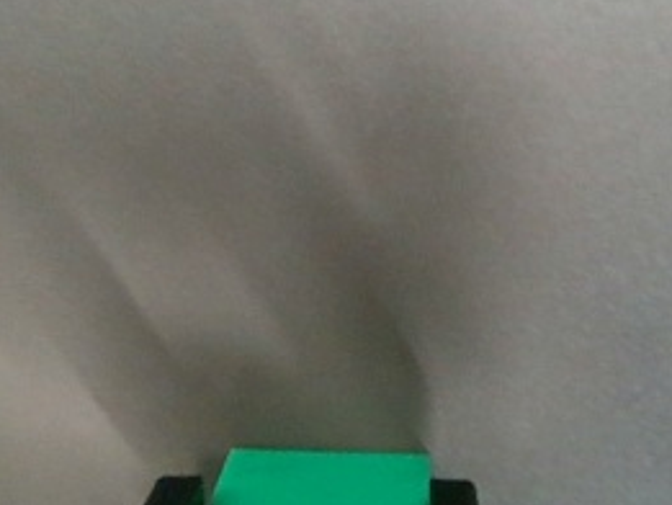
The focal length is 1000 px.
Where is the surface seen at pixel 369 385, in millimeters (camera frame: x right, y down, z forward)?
(5, 20, 156)

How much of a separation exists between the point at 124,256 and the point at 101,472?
38mm

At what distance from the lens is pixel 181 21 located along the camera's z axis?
14.0 cm

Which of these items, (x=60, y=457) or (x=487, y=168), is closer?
(x=487, y=168)

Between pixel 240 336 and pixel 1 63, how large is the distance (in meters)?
0.054

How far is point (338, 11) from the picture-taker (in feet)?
0.450

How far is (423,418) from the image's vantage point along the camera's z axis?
156 millimetres

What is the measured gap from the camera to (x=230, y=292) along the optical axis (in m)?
0.153

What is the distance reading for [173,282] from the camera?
153 mm

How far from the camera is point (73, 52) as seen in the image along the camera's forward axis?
5.68 inches

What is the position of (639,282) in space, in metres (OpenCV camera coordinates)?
(0.044, 0.004, 0.143)

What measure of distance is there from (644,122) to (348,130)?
0.041 m

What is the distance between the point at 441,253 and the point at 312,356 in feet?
0.086

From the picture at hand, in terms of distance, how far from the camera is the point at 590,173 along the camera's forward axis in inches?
5.48

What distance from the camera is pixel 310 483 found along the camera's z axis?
155mm

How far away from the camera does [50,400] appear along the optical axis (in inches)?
6.37

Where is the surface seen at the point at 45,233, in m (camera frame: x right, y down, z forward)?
(-0.044, -0.003, 0.153)

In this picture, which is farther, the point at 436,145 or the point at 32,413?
the point at 32,413

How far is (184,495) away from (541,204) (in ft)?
0.229

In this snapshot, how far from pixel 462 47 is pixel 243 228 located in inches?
1.64
